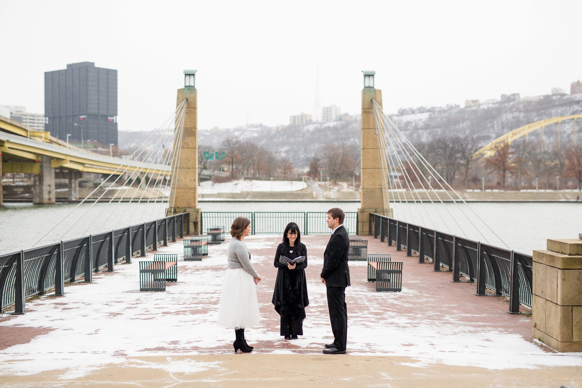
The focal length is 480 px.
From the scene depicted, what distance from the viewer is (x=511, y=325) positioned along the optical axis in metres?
7.43

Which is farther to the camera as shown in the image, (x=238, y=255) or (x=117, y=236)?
(x=117, y=236)

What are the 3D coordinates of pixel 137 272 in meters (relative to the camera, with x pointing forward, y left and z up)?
(12.91, 4.10, -2.09)

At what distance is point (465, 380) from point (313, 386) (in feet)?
4.96

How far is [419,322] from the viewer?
771 centimetres

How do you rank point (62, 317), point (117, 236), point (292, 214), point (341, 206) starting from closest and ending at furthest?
1. point (62, 317)
2. point (117, 236)
3. point (292, 214)
4. point (341, 206)

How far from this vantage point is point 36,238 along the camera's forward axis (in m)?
33.5

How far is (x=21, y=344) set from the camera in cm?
629

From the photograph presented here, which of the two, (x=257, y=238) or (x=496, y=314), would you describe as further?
(x=257, y=238)

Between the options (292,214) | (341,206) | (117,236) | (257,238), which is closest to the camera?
(117,236)

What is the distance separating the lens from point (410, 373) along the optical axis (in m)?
4.93

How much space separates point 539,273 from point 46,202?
73429 mm

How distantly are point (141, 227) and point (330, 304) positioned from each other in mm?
11903

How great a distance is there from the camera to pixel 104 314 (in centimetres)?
823

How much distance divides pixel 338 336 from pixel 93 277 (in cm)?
855

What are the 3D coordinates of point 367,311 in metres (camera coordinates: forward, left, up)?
(8.48, -1.34, -2.07)

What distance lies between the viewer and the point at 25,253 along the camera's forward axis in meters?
8.75

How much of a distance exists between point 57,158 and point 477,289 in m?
63.7

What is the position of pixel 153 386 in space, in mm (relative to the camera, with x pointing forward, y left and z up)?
(4488, 1273, -1791)

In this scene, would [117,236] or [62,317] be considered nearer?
[62,317]

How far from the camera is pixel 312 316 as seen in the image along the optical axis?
26.8 feet

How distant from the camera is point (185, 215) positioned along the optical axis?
23312 millimetres

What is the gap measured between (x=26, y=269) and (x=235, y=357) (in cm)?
553
